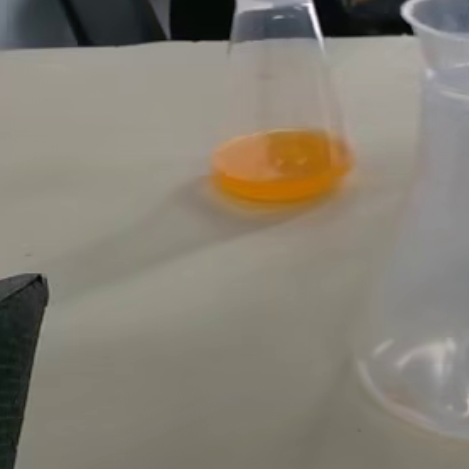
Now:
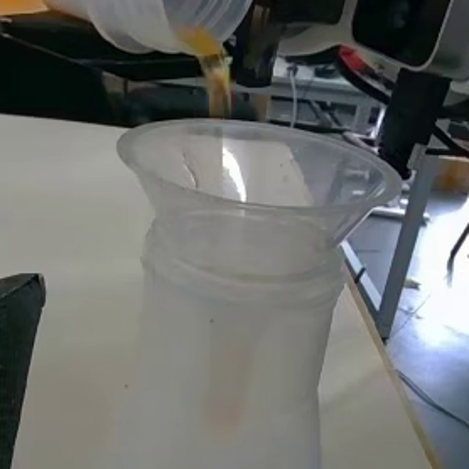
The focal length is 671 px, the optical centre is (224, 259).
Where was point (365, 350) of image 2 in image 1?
out of view
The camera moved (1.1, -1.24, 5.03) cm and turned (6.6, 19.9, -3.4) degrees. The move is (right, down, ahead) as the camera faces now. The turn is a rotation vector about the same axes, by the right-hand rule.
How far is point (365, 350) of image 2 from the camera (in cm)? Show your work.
Same point in image 1: out of view, so can't triangulate
Estimated depth ~ 40.2 cm
